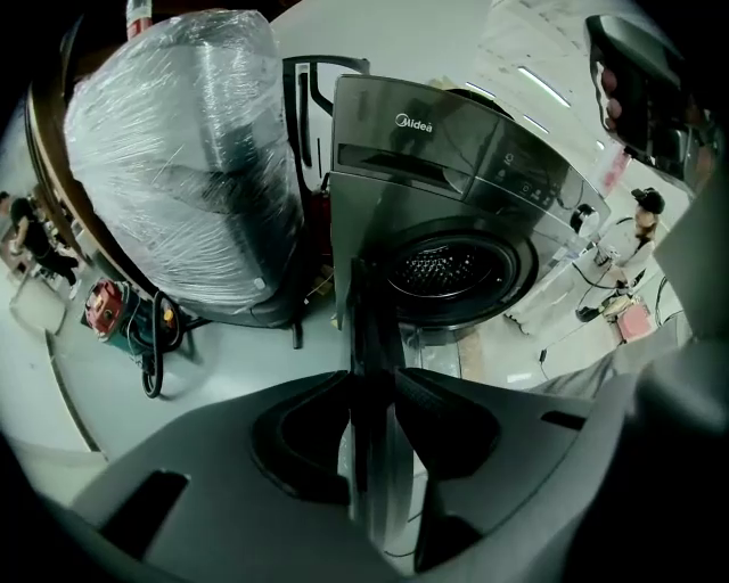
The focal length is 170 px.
does the camera sit more than 200 centimetres from point [273, 289]
no
Would point [521, 346] be more than 46 centimetres from the camera in this shot?
yes
need distance point [362, 233] to point [342, 274]
Answer in centimeters.
14.7 centimetres
From where this photo was taken, how far away is point [260, 338] in centimeters?
76.4 centimetres
Point [488, 309] is how far from the camera in centimeters?
51.7 centimetres
Between point [342, 274] and point [394, 222], which is nearer the lens?
point [394, 222]
What's the depth of point [362, 233] in this frame in centimeters?
32.0 centimetres
Work out how far point [488, 309] is from point [260, 338]. Answer in centimeters.
100.0 centimetres
